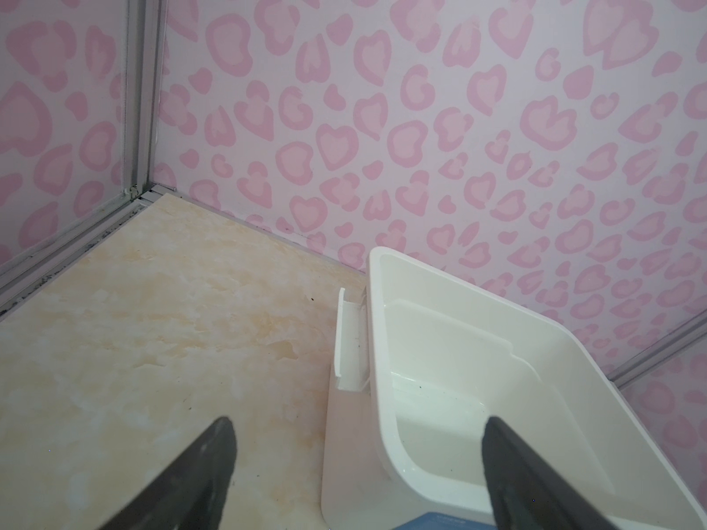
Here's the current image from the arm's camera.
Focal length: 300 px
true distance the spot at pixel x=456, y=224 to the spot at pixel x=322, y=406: 40.1 centimeters
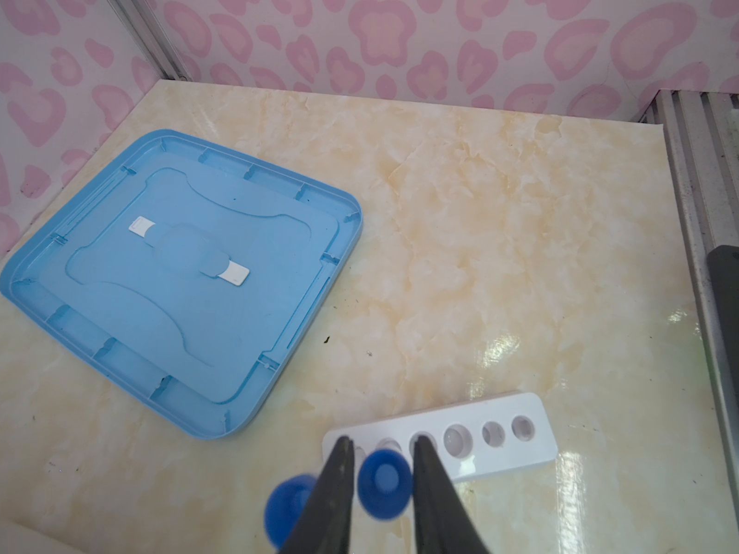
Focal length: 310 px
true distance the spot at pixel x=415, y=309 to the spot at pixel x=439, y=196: 12.6 centimeters
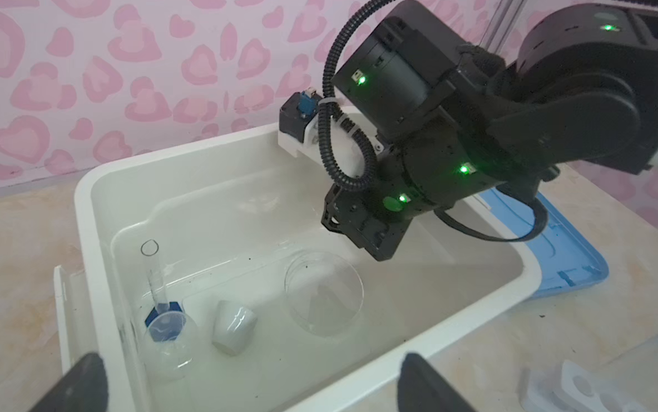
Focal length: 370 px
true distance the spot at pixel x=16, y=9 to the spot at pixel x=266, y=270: 41.1 centimeters
